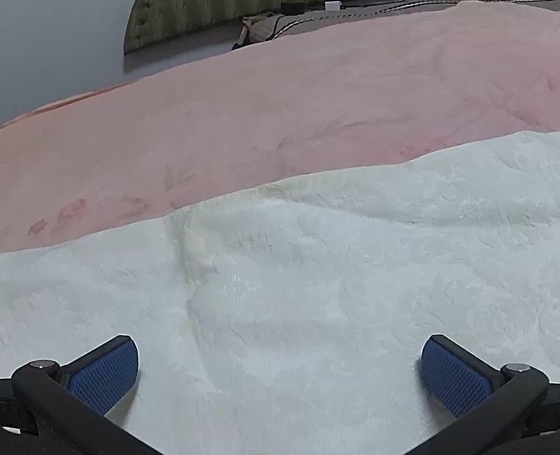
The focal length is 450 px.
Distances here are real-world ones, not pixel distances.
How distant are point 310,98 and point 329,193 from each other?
20.9cm

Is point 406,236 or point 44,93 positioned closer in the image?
point 406,236

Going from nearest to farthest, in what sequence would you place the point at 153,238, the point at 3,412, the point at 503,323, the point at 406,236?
1. the point at 3,412
2. the point at 503,323
3. the point at 406,236
4. the point at 153,238

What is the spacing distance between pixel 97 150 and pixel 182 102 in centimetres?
11.6

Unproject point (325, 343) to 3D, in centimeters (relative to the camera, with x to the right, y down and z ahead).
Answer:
(1.5, 3.7, 14.0)

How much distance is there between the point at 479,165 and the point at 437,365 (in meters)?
0.14

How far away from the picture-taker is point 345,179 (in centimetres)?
21.7

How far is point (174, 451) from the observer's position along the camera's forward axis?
0.381ft

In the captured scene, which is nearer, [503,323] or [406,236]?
[503,323]

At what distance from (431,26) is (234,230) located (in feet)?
1.79

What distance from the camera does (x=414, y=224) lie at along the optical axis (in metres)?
0.18

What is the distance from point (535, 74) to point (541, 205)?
253 millimetres

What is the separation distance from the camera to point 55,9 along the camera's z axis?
1155 millimetres

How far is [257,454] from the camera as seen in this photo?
111mm

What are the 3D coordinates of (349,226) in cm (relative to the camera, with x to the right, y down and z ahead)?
(3.0, 0.0, 18.9)

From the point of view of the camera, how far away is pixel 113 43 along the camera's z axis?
1.26m

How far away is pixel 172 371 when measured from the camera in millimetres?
143

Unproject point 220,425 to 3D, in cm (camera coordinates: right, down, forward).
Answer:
(-1.8, 5.8, 12.2)

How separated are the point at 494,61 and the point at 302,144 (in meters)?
0.26

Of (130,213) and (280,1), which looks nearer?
(130,213)

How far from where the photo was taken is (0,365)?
15.4 cm

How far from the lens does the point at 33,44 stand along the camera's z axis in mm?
1186

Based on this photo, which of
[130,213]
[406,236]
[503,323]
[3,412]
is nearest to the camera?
[3,412]
